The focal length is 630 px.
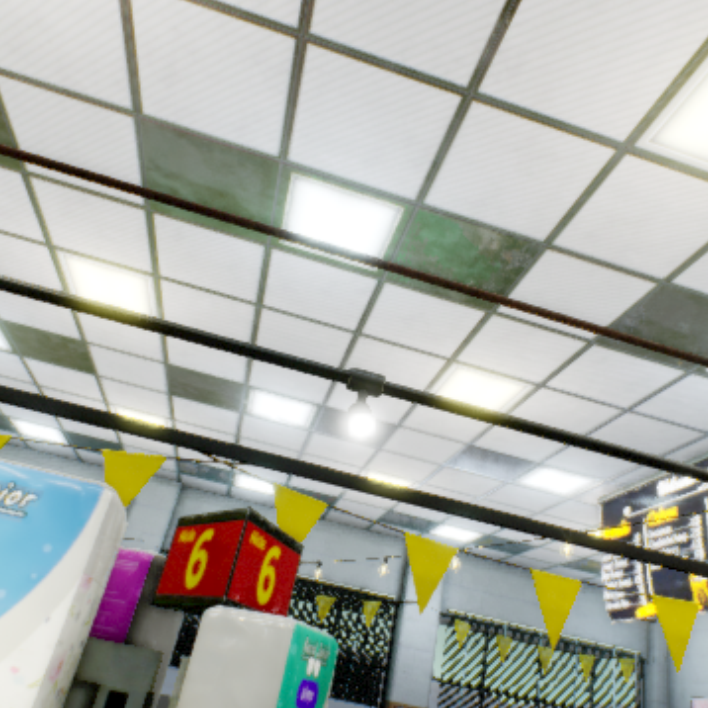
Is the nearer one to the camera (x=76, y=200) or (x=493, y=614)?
(x=76, y=200)

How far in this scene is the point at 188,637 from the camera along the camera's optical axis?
10.5m

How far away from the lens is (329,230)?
14.7 feet

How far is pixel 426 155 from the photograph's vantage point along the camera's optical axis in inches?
146

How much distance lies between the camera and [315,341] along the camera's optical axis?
591 centimetres

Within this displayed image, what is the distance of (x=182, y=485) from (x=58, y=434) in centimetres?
240

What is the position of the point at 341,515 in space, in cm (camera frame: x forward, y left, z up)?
(1135, 21, -292)

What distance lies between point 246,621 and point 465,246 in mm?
3486

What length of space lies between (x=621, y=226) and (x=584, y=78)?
3.63ft

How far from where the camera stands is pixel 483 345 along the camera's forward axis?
5392 mm

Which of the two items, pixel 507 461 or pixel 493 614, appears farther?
pixel 493 614

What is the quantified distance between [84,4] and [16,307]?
400 centimetres

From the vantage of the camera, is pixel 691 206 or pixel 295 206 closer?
pixel 691 206

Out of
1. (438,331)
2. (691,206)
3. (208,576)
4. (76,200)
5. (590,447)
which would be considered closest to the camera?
(208,576)

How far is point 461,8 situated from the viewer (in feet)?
9.58

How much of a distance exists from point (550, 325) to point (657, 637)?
33.2 feet

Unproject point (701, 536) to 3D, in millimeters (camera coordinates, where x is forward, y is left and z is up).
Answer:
(6139, -3464, -1827)

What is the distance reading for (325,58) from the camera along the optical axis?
3.29 m

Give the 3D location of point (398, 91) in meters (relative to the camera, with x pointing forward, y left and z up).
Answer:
(3.38, -0.24, 1.38)

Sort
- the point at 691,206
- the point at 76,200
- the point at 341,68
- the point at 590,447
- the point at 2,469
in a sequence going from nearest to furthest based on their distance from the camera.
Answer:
the point at 2,469
the point at 590,447
the point at 341,68
the point at 691,206
the point at 76,200

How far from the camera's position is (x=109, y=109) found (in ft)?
12.8

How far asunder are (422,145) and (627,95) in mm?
1100

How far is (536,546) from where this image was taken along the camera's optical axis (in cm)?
1074
